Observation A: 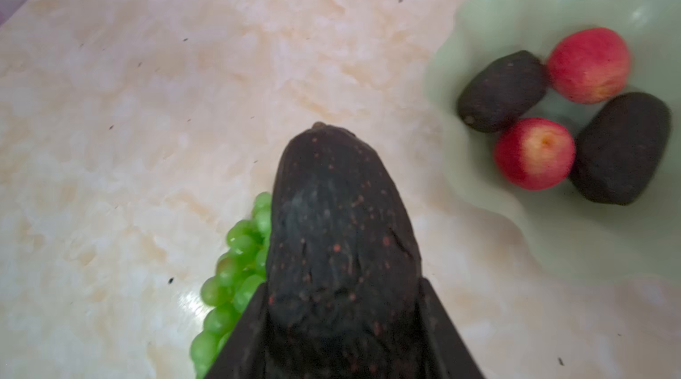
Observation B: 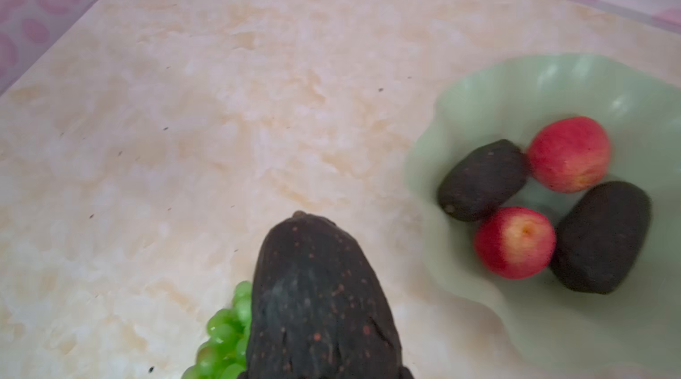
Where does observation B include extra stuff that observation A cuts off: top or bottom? top
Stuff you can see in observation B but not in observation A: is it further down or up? up
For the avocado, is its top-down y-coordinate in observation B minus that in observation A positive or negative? positive
